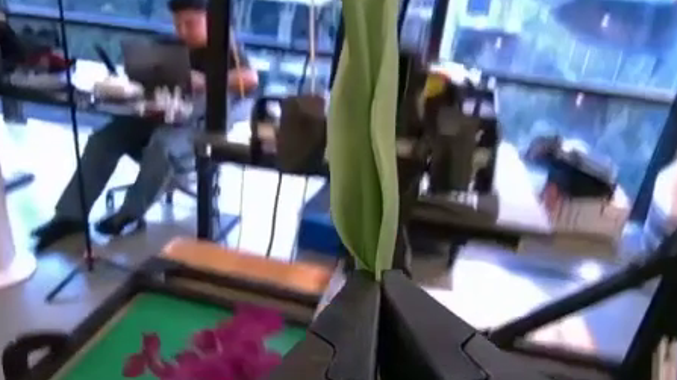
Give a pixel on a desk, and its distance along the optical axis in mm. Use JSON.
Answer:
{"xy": [40, 80], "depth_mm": 2205}

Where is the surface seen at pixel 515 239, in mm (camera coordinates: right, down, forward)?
(363, 103, 1003)

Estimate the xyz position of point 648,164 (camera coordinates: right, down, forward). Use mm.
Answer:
(2198, -181, 3471)

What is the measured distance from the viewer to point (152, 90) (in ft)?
7.689

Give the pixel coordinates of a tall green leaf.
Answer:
(362,96)

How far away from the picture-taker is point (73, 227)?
8.826ft

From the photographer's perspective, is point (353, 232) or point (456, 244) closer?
point (353, 232)

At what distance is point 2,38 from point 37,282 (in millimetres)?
1167

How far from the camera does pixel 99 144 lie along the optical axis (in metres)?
2.553

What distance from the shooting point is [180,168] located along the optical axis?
8.971 ft

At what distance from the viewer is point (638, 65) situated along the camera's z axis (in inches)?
128.65

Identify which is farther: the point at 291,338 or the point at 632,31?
the point at 632,31

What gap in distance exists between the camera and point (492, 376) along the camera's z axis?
0.197ft

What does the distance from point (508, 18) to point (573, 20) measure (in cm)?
41.1

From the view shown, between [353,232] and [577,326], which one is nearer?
[353,232]

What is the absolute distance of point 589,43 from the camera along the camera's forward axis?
128.53 inches

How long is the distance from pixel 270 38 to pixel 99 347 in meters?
2.824

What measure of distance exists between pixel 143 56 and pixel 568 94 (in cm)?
273.5

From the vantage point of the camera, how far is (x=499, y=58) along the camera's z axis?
339.6cm
